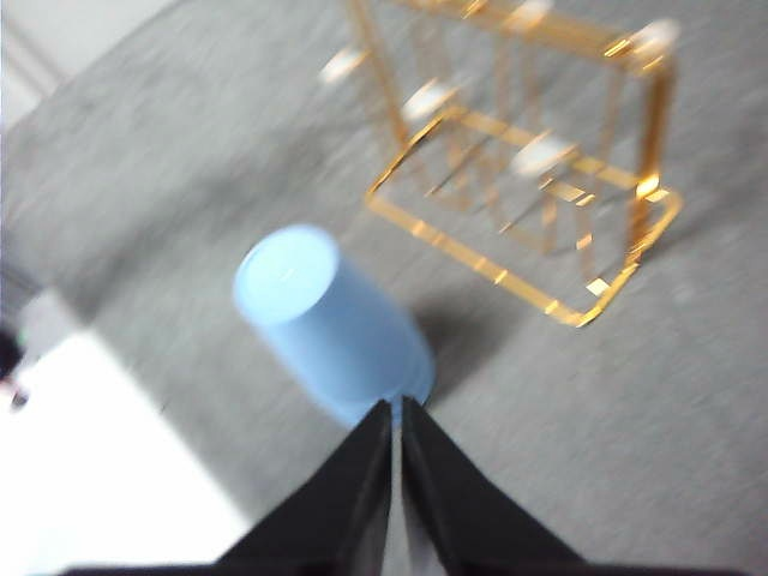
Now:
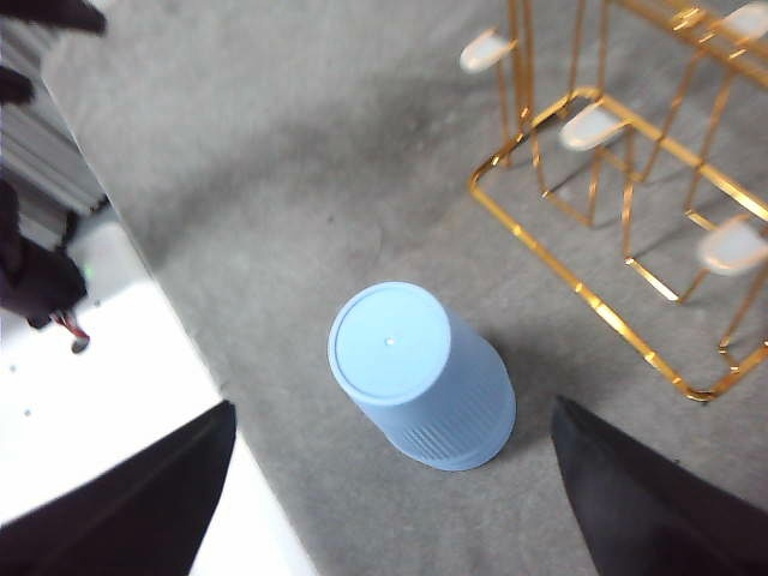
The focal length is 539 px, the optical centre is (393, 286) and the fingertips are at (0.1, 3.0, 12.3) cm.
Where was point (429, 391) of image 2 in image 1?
[325, 301]
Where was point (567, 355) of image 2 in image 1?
[467, 314]
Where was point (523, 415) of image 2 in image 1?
[440, 370]
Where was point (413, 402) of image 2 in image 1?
[314, 312]
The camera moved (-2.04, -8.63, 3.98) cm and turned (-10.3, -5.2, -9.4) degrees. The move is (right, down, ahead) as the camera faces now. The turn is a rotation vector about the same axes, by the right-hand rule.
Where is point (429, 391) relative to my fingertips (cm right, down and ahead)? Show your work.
Match in image 1: (325, 301)
Lens distortion: small
Without the rotation = (325, 301) rotated by (10.3, 5.2, 9.4) degrees = (380, 197)
Parallax in y = 197 − 391 = -194 px
Pixels from centre = 197 − 286 = -89 px
Depth = (focal length × move down − pixels from centre × move ahead) / parallax = (539 × (-8.63) − (-89) × 3.98) / (-194) = (-4651.57 − (-354.22)) / (-194) = -4297.35 / (-194) = 22.2 cm
Right of the camera = (x − centre x) × depth / focal length = (429 − 393) × 22.2 / 539 = 1.5 cm
Down from the camera = (y − centre y) × depth / focal length = (391 − 286) × 22.2 / 539 = 4.3 cm
From the fingertips = (right, down, depth) − fingertips = (1.5, 4.3, 22.2) − (0.1, 3.0, 12.3) = (1.4, 1.3, 9.9) cm
Would the fingertips close on that exact spot? no
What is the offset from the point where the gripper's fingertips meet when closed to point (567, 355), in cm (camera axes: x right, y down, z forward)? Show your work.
Match in image 1: (467, 314)
Lens distortion: small
Without the rotation = (467, 314) rotated by (10.3, 5.2, 9.4) degrees = (520, 233)
Parallax in y = 233 − 355 = -122 px
Pixels from centre = 233 − 286 = -53 px
Depth = (focal length × move down − pixels from centre × move ahead) / parallax = (539 × (-8.63) − (-53) × 3.98) / (-122) = (-4651.57 − (-210.94)) / (-122) = -4440.63 / (-122) = 36.4 cm
Right of the camera ≈ 11.6 cm
Down from the camera ≈ 4.7 cm
From the fingertips = (right, down, depth) − fingertips = (11.6, 4.7, 36.4) − (0.1, 3.0, 12.3) = (11.5, 1.7, 24.1) cm
Would the fingertips close on that exact spot? no
